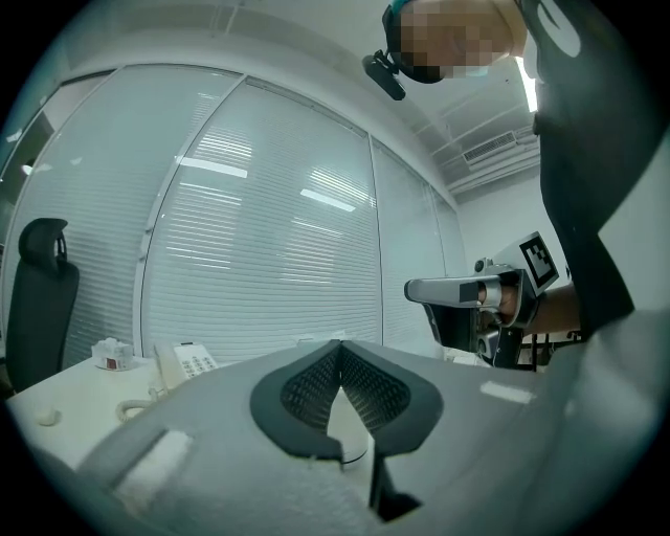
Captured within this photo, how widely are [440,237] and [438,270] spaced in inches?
17.48

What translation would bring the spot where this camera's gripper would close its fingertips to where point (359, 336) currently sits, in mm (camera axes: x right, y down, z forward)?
(109, 317, 671)

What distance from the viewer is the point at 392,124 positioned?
4.930ft

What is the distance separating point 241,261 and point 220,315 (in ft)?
0.703

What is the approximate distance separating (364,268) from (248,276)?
582 millimetres

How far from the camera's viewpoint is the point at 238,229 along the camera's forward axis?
1.793 ft

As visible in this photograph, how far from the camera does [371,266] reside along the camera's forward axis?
0.898 metres

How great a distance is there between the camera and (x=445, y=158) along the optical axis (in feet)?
6.996

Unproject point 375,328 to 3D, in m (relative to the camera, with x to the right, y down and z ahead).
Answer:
(0.215, 0.354, 0.848)

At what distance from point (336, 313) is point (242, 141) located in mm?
951

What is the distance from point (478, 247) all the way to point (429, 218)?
1.442m

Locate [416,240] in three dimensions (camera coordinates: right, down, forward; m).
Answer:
(0.667, -0.218, 1.247)

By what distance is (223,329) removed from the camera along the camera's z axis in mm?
473

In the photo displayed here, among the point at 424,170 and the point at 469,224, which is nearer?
the point at 424,170

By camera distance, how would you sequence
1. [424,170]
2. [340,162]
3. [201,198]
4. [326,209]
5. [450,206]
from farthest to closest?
[450,206], [424,170], [340,162], [326,209], [201,198]

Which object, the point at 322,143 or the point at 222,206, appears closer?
the point at 222,206

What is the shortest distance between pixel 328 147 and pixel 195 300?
1074 mm

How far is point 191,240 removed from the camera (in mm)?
443

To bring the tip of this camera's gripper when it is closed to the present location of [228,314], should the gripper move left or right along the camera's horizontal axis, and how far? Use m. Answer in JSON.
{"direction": "left", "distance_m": 0.399}

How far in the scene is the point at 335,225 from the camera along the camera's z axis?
800mm

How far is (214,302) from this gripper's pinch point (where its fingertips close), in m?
0.576

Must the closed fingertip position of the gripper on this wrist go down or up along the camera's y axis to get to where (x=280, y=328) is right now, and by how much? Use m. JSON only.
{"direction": "down", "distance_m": 0.195}

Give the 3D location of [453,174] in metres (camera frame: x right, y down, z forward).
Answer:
(2.139, -1.688, 2.271)

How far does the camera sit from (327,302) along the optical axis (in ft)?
2.334

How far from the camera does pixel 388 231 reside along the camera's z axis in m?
1.040

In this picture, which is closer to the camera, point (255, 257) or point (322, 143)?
point (255, 257)

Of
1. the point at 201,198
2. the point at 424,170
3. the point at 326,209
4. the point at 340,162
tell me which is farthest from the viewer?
the point at 424,170
